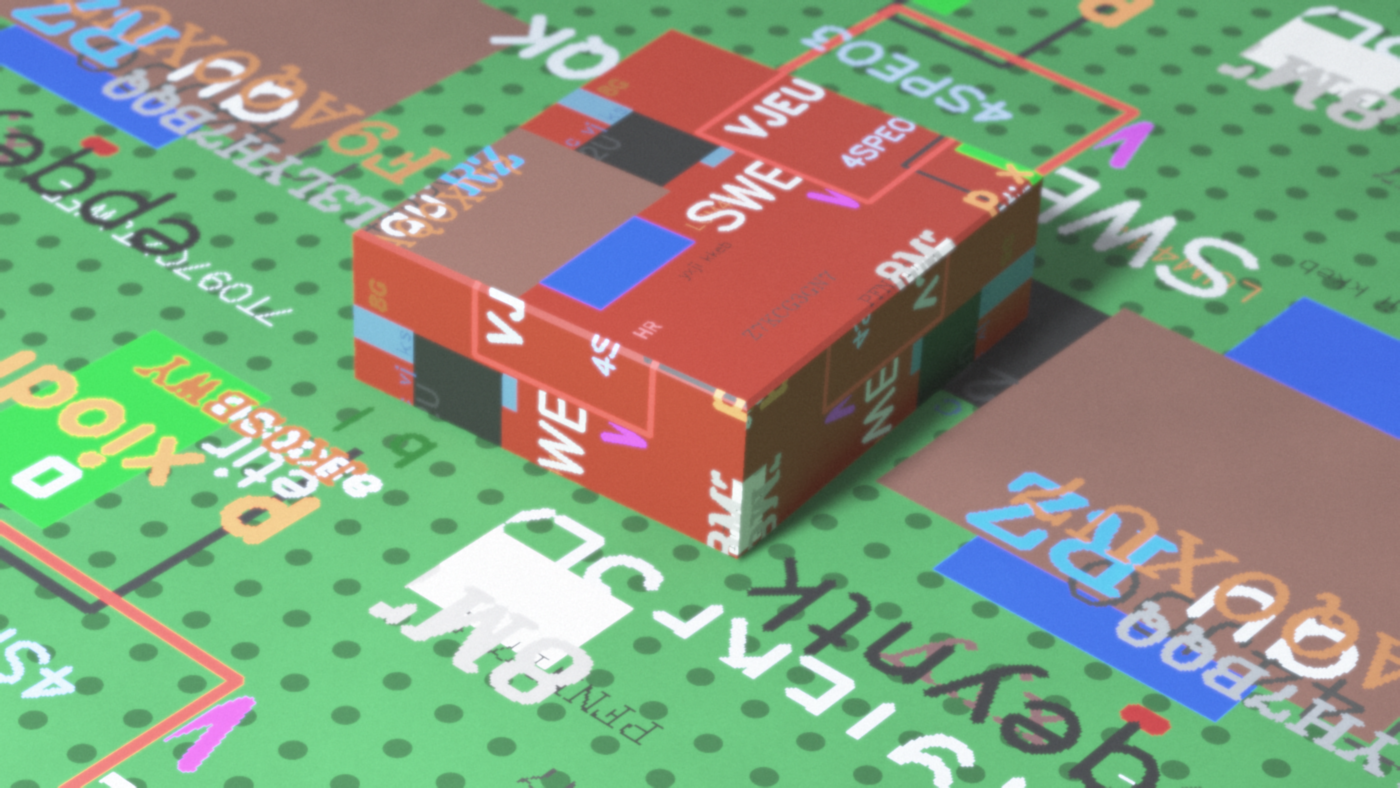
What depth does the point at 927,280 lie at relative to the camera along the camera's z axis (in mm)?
529

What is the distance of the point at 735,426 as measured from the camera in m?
0.50

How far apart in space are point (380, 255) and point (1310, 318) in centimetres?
15.5

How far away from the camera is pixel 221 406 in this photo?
1.761ft

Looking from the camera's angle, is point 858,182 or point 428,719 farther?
point 858,182

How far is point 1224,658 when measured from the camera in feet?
1.63

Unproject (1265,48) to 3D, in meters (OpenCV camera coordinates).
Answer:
(0.105, -0.064, 0.644)

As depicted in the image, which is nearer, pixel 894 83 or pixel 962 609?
pixel 962 609

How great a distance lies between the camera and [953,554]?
20.25 inches

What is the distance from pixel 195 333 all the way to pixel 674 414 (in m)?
0.09

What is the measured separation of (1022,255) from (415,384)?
0.326 ft

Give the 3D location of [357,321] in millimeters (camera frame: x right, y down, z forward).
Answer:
(-53, -11, 536)

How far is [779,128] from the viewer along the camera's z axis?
0.56 m

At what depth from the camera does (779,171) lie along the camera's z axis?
1.792 ft

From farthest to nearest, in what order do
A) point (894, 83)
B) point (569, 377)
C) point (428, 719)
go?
point (894, 83) → point (569, 377) → point (428, 719)

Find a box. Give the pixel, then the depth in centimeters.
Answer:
(696, 286), 51.9 centimeters

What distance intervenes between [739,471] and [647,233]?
4.8 centimetres

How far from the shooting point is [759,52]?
634 millimetres
